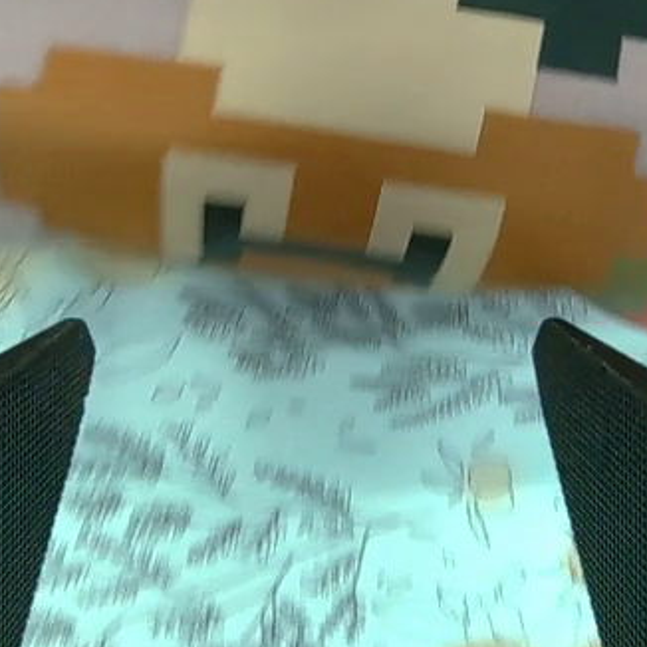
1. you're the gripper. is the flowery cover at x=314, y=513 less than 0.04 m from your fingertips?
no
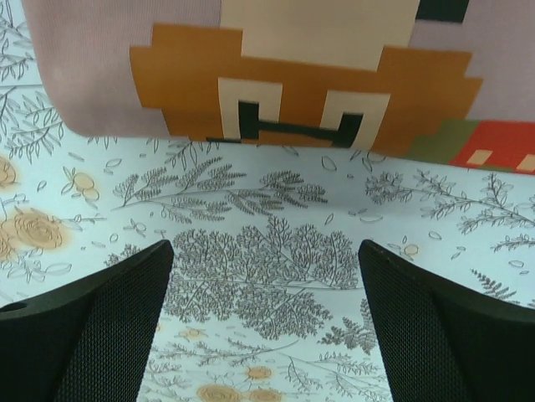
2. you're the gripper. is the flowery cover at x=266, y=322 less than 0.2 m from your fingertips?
yes
